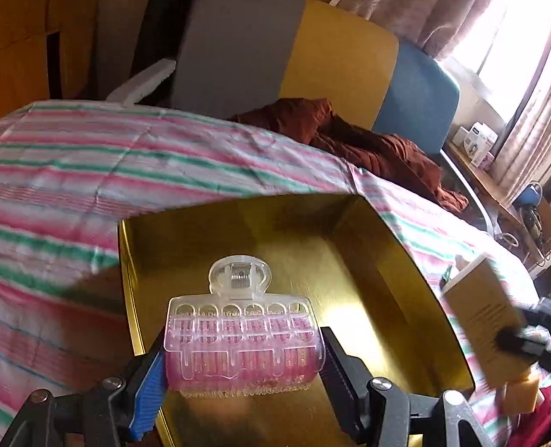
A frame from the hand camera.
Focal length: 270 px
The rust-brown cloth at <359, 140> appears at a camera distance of 622 mm.
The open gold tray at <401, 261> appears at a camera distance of 283 mm.
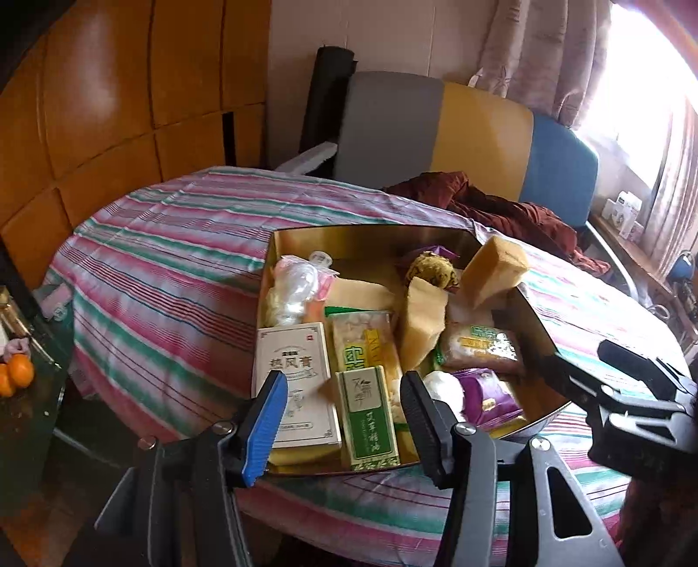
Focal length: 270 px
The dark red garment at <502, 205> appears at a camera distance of 589 mm.
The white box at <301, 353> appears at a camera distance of 193 mm.
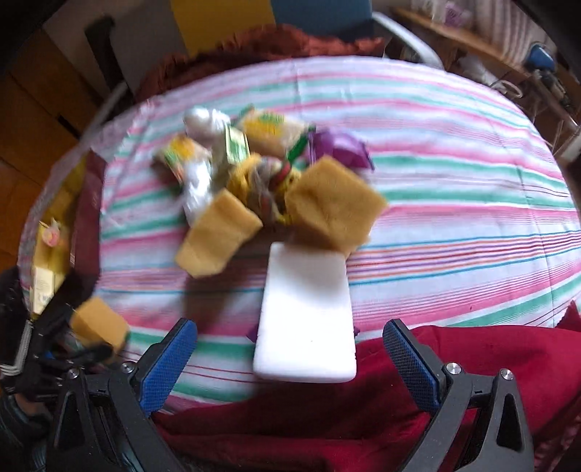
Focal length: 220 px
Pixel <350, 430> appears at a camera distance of 131 mm.
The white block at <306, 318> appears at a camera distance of 132 mm.
